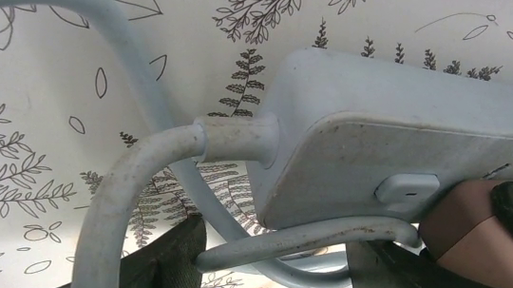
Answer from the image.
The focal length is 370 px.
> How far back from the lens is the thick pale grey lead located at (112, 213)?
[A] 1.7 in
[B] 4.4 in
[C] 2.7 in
[C] 2.7 in
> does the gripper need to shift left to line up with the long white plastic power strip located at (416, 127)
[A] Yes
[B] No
[B] No
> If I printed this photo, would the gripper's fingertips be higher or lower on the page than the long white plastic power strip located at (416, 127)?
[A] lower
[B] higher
[A] lower
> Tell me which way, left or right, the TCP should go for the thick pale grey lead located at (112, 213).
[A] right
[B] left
[B] left
